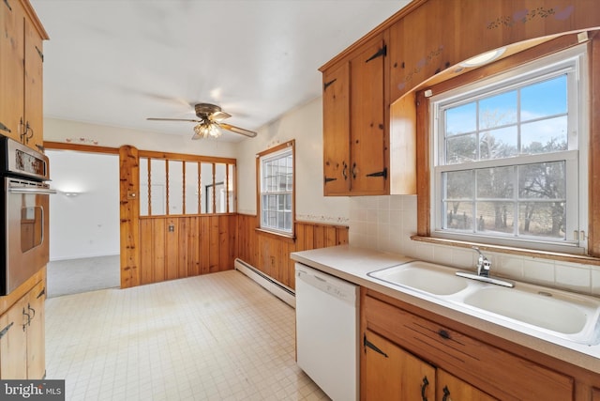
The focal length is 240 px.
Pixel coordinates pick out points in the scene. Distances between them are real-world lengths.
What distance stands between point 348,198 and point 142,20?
201cm

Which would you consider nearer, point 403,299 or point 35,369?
point 403,299

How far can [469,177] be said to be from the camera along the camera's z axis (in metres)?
1.57

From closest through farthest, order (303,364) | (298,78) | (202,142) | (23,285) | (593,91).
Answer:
1. (593,91)
2. (23,285)
3. (303,364)
4. (298,78)
5. (202,142)

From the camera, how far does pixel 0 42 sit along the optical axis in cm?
110

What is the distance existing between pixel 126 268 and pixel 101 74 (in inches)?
110

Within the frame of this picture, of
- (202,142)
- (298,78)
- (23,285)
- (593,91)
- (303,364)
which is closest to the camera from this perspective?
(593,91)

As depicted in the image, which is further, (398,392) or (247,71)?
(247,71)

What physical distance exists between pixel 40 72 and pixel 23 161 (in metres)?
0.80

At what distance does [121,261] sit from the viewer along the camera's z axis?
3.66m

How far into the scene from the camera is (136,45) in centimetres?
175

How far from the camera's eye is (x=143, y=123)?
3.54 meters

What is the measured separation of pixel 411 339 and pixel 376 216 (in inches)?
40.8

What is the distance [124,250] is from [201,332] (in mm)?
2158

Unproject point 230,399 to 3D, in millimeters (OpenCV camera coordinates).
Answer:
(-484, 1377, 1660)

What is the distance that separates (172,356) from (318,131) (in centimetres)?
257

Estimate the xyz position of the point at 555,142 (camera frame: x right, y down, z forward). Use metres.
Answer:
(1.31, -0.30, 1.23)

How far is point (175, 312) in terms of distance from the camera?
2.92m

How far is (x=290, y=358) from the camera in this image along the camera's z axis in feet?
6.82

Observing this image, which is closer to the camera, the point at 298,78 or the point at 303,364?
the point at 303,364

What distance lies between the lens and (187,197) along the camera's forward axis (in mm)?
4488

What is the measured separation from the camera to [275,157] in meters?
3.65

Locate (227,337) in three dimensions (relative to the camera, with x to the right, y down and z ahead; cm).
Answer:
(-72, 136, 239)
